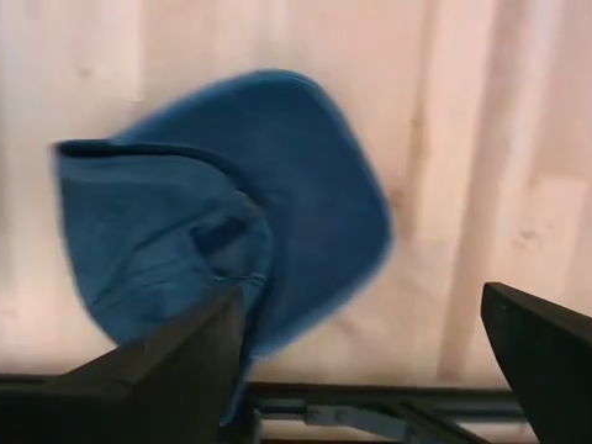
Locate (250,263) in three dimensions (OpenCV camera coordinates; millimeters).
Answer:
(-31, 29, 281)

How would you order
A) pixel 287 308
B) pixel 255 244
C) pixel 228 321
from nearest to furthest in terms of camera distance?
pixel 228 321
pixel 287 308
pixel 255 244

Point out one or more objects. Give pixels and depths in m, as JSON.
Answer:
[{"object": "hat", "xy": [226, 267], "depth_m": 0.283}]

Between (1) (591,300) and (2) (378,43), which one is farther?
(1) (591,300)

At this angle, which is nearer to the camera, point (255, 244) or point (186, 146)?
point (186, 146)

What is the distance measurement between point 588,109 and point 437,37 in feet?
0.41

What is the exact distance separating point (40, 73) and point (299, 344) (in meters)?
0.26

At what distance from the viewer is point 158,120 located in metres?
0.23

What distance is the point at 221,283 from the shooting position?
0.924ft

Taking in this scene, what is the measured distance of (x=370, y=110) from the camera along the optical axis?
10.88 inches

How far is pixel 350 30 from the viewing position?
265mm

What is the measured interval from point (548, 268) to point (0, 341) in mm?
425

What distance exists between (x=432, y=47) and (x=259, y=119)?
12.8 centimetres

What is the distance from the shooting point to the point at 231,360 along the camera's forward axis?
0.315ft

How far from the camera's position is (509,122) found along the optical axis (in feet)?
0.92

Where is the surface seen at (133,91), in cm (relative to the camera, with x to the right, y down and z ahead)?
(-10.7, -8.6, 27.2)

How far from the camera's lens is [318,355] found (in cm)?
31.8

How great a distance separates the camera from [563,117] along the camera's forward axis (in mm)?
279
